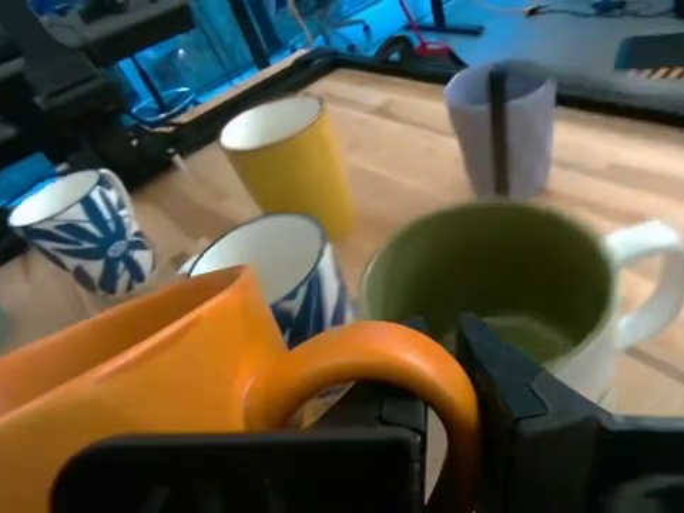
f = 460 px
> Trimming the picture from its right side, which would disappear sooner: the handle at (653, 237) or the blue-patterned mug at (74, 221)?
The handle.
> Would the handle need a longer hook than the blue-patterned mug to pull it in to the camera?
No.
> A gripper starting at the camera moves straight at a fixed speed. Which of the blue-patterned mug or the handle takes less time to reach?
The handle.
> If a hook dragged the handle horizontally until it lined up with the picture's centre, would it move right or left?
Left.
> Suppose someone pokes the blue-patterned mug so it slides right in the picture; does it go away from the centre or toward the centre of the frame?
Toward the centre.
